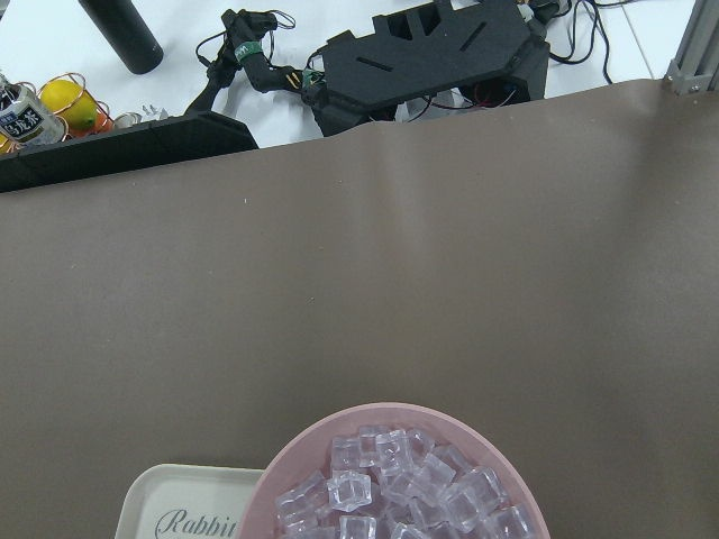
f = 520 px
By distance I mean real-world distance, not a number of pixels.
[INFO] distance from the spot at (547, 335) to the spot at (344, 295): 19 centimetres
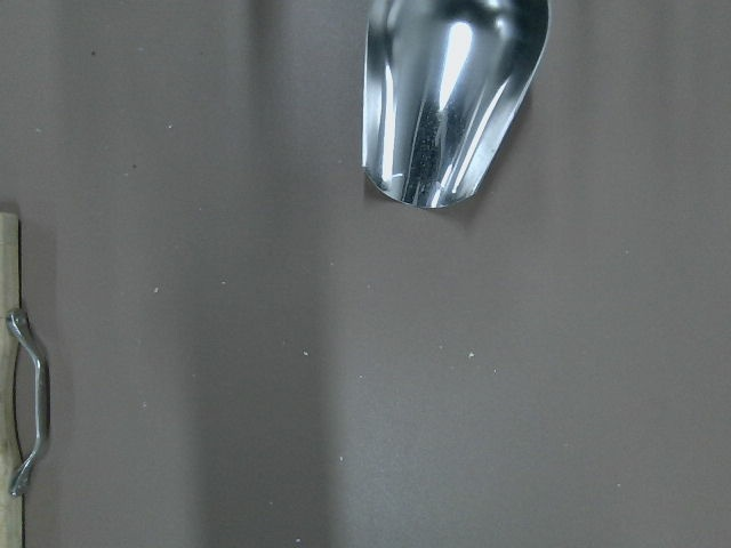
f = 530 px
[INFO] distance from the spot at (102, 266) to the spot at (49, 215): 5 centimetres
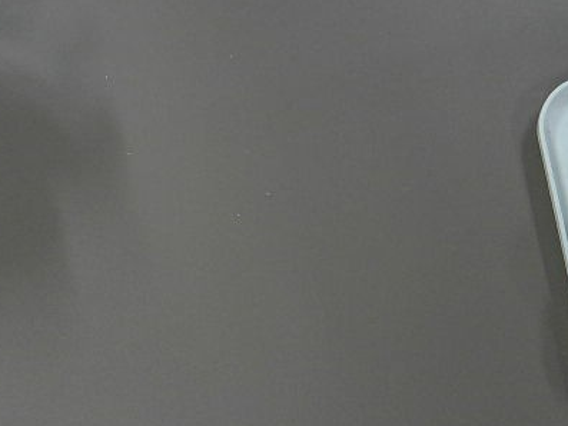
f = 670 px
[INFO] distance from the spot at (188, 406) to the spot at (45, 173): 17 centimetres
